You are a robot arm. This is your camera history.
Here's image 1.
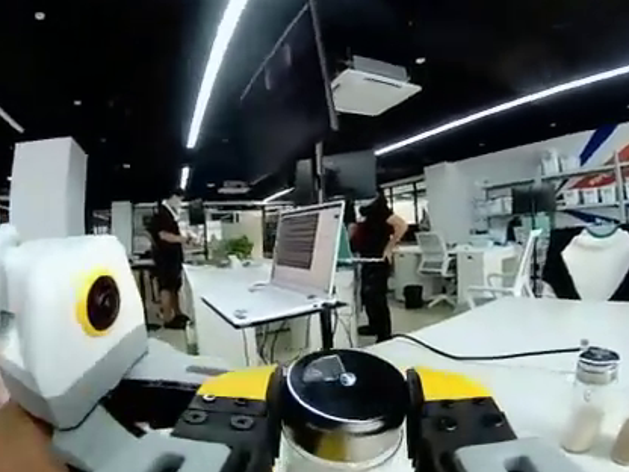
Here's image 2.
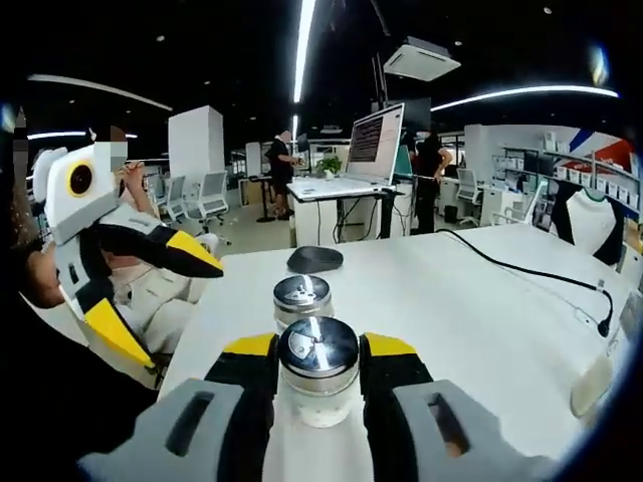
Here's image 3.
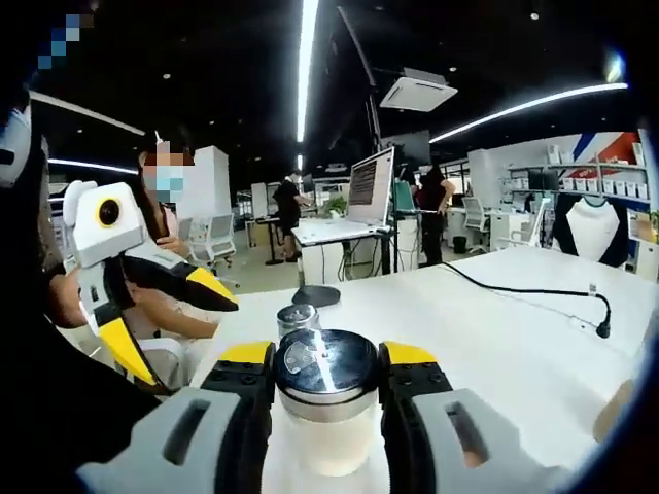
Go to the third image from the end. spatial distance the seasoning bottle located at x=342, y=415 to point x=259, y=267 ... 298.5 cm
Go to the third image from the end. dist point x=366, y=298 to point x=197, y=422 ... 253.2 cm
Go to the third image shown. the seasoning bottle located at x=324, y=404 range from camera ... 7.5 cm
